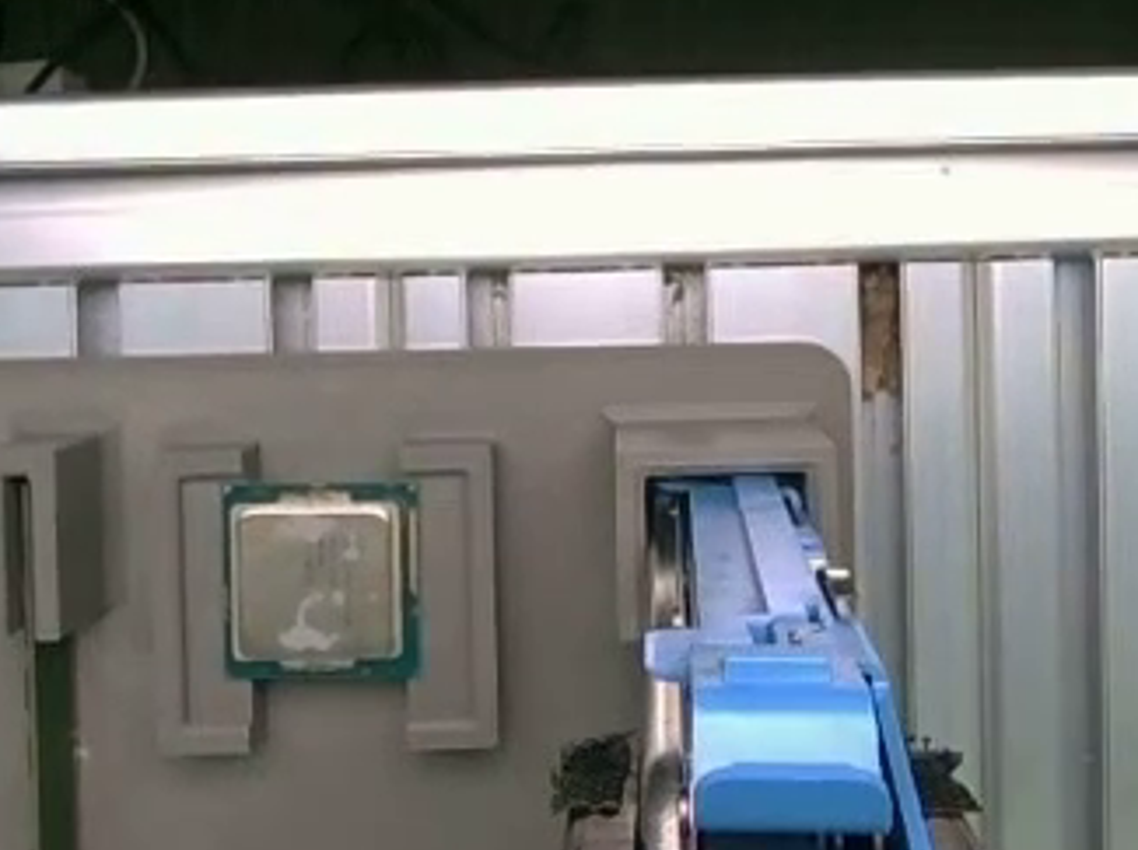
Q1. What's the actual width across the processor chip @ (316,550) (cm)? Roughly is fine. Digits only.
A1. 3

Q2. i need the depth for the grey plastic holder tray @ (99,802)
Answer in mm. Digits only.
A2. 274

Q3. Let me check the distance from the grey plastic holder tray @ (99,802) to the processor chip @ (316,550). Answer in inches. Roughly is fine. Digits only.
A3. 3

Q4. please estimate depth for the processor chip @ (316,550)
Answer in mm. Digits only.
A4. 262

